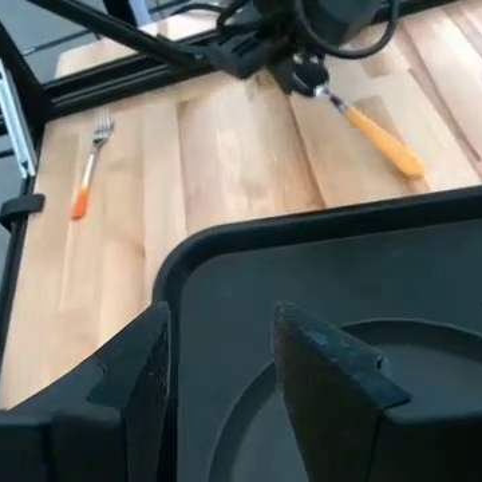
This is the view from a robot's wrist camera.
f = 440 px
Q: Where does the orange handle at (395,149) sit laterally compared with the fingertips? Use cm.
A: right by 19.3
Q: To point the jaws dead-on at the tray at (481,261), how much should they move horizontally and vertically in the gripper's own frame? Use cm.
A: right by 22.4 and down by 7.8
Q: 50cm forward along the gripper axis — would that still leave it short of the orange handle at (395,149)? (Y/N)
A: N
